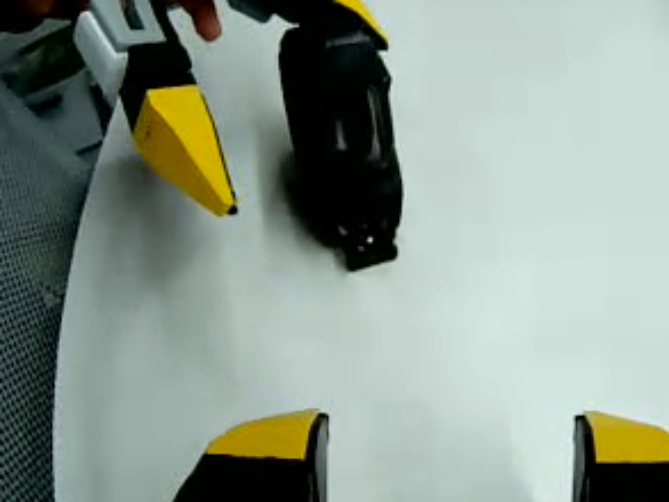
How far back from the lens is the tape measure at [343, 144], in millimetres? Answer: about 206 millimetres
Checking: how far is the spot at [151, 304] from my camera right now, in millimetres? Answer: about 227 millimetres
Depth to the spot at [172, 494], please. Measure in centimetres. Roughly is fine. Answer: about 17 centimetres
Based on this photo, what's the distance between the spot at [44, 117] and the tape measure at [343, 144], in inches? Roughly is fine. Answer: about 59 inches
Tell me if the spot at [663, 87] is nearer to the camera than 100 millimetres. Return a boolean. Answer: false
